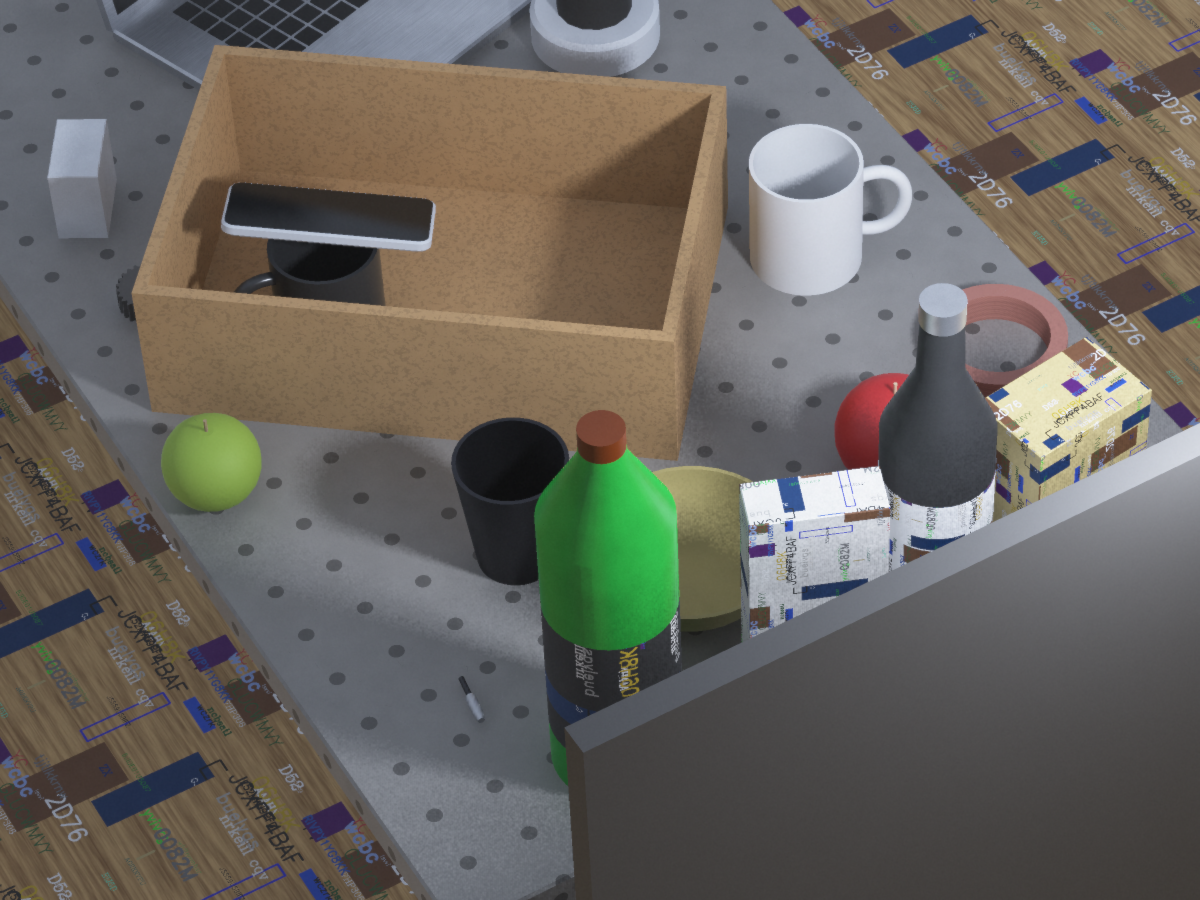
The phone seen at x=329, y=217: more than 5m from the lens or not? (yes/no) no
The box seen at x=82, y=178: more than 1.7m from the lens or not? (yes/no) yes
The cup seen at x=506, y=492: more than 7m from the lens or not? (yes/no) no
